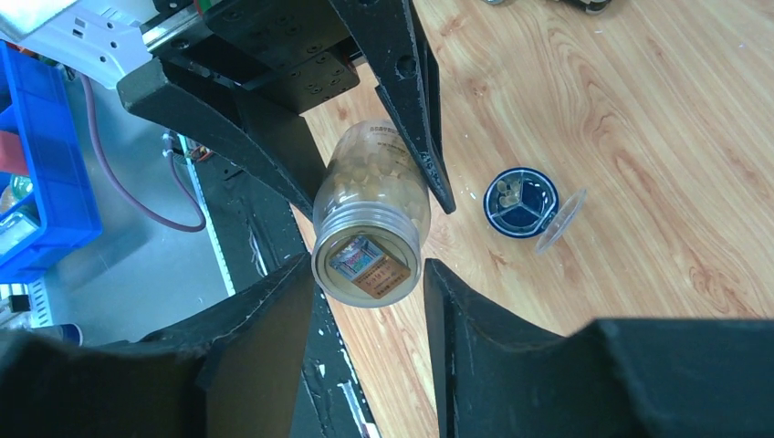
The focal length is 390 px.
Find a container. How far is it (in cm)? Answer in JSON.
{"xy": [371, 201], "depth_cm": 14.6}
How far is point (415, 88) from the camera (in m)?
0.147
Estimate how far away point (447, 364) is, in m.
0.095
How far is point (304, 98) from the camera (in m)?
0.196
